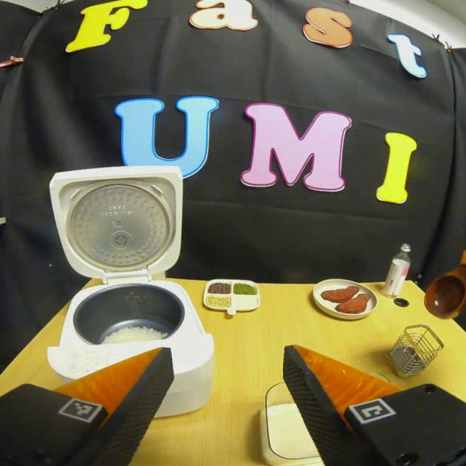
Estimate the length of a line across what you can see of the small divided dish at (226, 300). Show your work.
True size ~ 16.1 cm
Opposite edges: (203, 296), (259, 298)
Apparent size = sqrt((259 - 203)**2 + (298 - 296)**2) = 56 px
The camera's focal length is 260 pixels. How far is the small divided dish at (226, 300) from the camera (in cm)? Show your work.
Distance = focal length * true size / apparent size = 260 * 16.1 / 56 = 74.8 cm
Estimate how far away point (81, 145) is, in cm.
69.5
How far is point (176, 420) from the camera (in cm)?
31.1
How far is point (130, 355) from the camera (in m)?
0.28
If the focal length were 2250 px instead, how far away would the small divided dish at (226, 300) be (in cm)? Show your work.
Distance = focal length * true size / apparent size = 2250 * 16.1 / 56 = 646.9 cm
